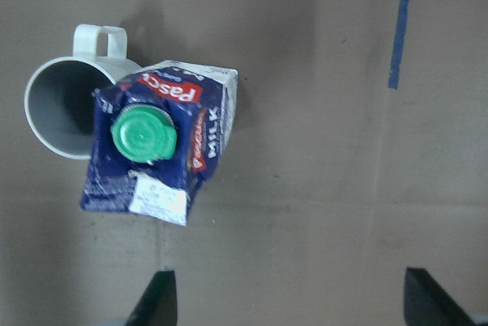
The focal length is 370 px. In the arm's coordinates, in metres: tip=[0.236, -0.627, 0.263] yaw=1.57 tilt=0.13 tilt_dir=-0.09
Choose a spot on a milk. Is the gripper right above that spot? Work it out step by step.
Milk: at (157, 147)
Going straight down, the gripper lands at: (274, 144)
Offset right in the picture ≈ -0.070 m
Offset up in the picture ≈ 0.044 m
Picture right, in the arm's axes = (cos(yaw), sin(yaw)) = (cos(1.57), sin(1.57)) = (0.001, 1.000)
Picture up, in the arm's axes = (-sin(yaw), cos(yaw)) = (-1.000, 0.001)
Move = offset right · picture right + offset up · picture up = -0.070 · (0.001, 1.000) + 0.044 · (-1.000, 0.001) = (-0.044, -0.070) m
Goal = tip + move = (0.236, -0.627) + (-0.044, -0.070) = (0.192, -0.697) m
Distance to move = √((-0.044)² + (-0.070)²) = 0.083 m
Lined up (within 0.02 m)? 0.083 ≥ 0.02, so no
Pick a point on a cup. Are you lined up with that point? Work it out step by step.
Cup: at (61, 107)
Going straight down, the gripper lands at: (274, 144)
Offset right in the picture ≈ -0.192 m
Offset up in the picture ≈ 0.052 m
Picture right, in the arm's axes = (cos(yaw), sin(yaw)) = (cos(1.57), sin(1.57)) = (0.001, 1.000)
Picture up, in the arm's axes = (-sin(yaw), cos(yaw)) = (-1.000, 0.001)
Move = offset right · picture right + offset up · picture up = -0.192 · (0.001, 1.000) + 0.052 · (-1.000, 0.001) = (-0.052, -0.192) m
Goal = tip + move = (0.236, -0.627) + (-0.052, -0.192) = (0.184, -0.819) m
Distance to move = √((-0.052)² + (-0.192)²) = 0.199 m
Lined up (within 0.02 m)? 0.199 ≥ 0.02, so no
